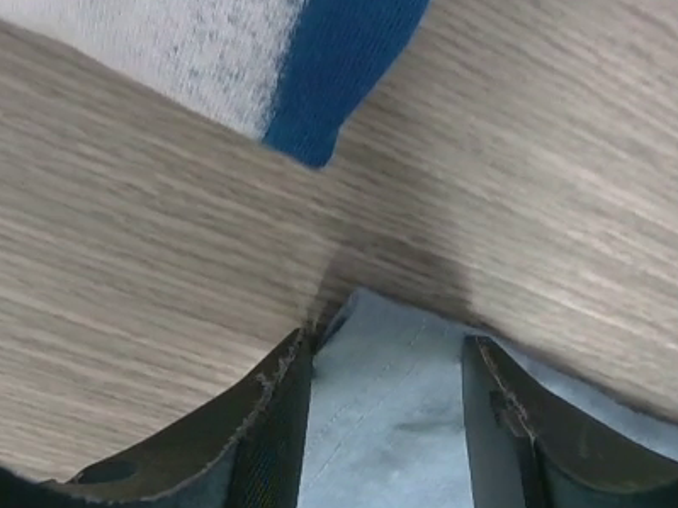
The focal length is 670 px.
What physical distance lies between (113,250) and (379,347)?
61mm

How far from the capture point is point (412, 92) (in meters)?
0.128

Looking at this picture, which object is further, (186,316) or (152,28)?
(186,316)

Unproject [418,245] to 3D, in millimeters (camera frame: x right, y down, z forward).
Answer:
(17, -2, 143)

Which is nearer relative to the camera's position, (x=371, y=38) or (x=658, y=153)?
(x=371, y=38)

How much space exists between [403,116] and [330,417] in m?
0.076

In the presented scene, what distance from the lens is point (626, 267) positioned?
5.79 inches

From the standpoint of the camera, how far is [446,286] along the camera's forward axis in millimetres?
148

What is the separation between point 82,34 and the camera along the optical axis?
102mm

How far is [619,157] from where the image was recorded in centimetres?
13.5

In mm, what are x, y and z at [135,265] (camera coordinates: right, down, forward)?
(-42, 2, 143)

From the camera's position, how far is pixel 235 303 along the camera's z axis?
0.148 metres

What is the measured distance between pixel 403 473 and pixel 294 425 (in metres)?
0.063

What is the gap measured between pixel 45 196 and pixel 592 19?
0.111 metres

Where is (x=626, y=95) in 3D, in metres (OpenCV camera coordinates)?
(0.057, -0.032, 0.129)

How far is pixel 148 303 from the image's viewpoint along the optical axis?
14.8 cm

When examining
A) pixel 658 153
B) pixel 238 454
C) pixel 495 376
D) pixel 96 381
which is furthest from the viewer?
pixel 96 381

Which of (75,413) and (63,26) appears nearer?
(63,26)

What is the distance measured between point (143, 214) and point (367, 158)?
4.6cm

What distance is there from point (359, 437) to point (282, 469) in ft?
0.201

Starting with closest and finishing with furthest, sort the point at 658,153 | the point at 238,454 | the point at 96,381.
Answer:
the point at 238,454 < the point at 658,153 < the point at 96,381

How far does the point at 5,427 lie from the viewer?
162 millimetres

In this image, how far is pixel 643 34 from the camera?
0.404 feet
